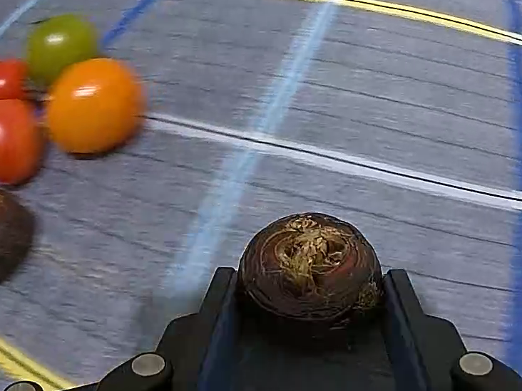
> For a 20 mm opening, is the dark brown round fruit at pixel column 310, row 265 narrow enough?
no
